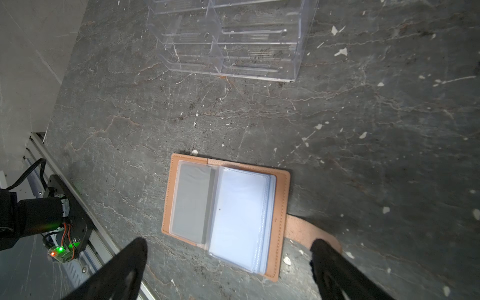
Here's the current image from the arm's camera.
(1) If the strap @ (304, 232) tows the grey card @ (192, 202) behind it, which way is the pair heading in the image, left or right?
Solution: Right
(2) A box must be placed so both the strap @ (304, 232) and the grey card @ (192, 202) are to its right in the image. Which one should it sit just beside, the grey card @ (192, 202) or the strap @ (304, 232)?
Solution: The grey card
